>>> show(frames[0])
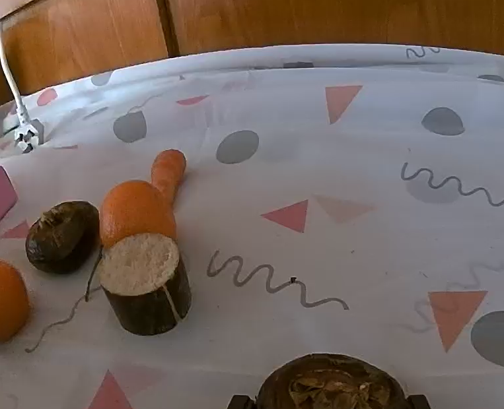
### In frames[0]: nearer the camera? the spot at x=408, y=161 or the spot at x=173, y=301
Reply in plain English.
The nearer to the camera, of the spot at x=408, y=161 and the spot at x=173, y=301, is the spot at x=173, y=301.

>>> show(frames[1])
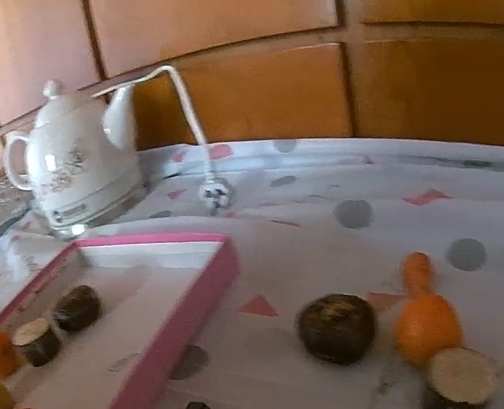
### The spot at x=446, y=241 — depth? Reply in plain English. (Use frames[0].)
Relative to the camera, the spot at x=446, y=241 sits at a depth of 6.6 in.

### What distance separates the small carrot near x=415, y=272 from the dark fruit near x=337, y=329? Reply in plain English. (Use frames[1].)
A string stretched from the small carrot near x=415, y=272 to the dark fruit near x=337, y=329 would measure 3.1 in.

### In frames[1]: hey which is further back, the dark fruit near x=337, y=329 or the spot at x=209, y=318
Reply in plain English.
Of the dark fruit near x=337, y=329 and the spot at x=209, y=318, the more distant from the viewpoint is the spot at x=209, y=318.

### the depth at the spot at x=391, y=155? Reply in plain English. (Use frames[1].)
Seen from the camera, the spot at x=391, y=155 lies at a depth of 17.3 in.

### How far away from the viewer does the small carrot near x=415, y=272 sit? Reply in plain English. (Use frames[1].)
The camera sees the small carrot near x=415, y=272 at a depth of 9.9 in.

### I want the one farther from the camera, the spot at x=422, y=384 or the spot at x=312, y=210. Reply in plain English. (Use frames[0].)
Of the spot at x=422, y=384 and the spot at x=312, y=210, the one farther from the camera is the spot at x=312, y=210.

